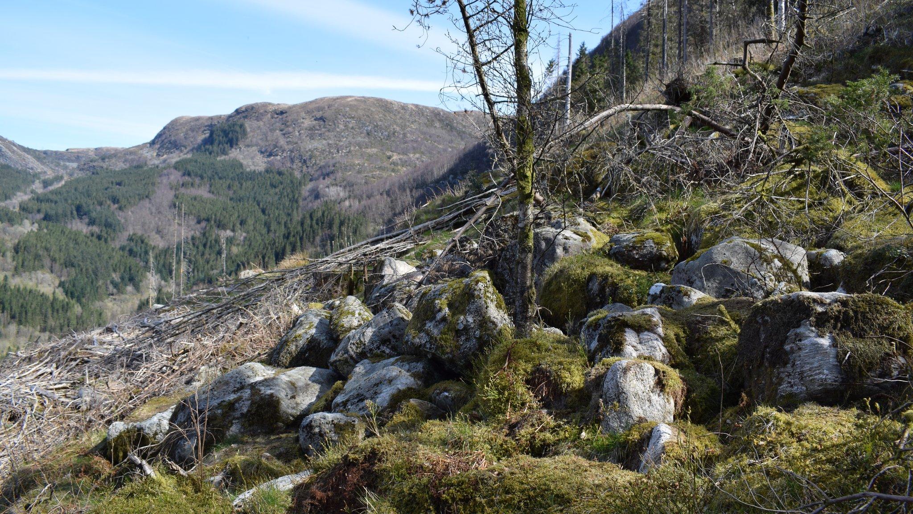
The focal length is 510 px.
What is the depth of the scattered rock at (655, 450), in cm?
320.5
